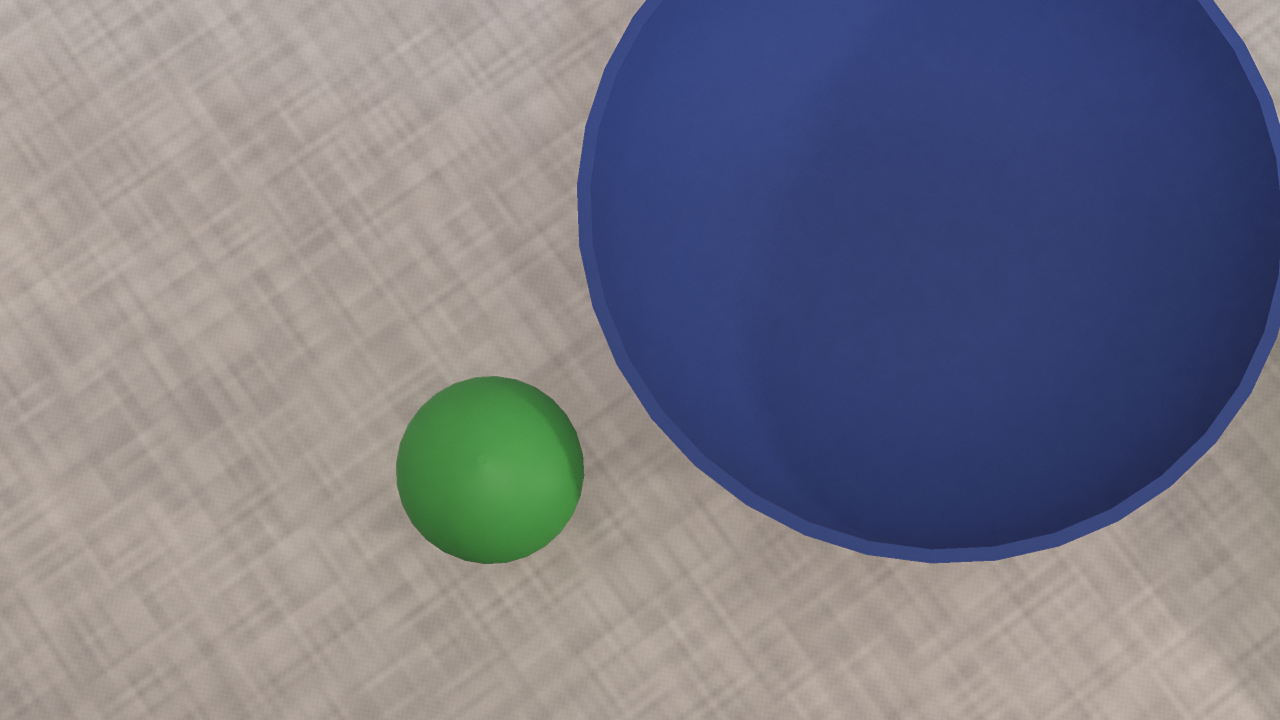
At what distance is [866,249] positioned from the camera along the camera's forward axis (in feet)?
1.306

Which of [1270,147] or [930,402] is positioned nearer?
[1270,147]

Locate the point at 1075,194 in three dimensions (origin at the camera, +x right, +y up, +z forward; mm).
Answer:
(107, 41, 399)

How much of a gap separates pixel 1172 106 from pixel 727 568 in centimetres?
15.2

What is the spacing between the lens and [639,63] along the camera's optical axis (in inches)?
14.62

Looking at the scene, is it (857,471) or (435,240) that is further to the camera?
(435,240)

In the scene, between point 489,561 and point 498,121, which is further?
point 498,121

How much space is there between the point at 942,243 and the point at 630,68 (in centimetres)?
9.0

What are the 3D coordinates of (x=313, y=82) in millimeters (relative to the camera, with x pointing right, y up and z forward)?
(-82, 70, 408)

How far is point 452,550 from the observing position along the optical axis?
1.184 ft

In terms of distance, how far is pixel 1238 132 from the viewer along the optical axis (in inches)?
14.59

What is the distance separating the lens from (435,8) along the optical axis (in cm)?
41.2

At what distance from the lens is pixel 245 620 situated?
0.386 meters

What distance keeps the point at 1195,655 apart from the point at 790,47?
17.5 centimetres

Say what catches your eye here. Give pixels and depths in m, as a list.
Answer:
- bowl (935, 256): 0.398 m

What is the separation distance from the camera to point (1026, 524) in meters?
0.357

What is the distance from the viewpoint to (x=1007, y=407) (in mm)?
389

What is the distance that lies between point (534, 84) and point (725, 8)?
5.4cm
